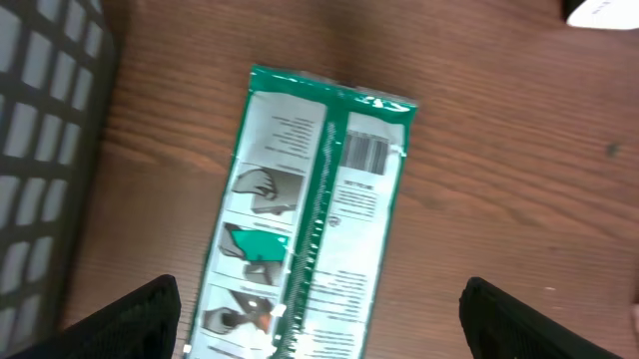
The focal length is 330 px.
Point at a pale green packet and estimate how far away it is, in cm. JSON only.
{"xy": [296, 254], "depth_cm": 24.7}
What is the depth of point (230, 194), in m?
0.248
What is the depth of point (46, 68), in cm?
16.9
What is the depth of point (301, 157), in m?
0.253
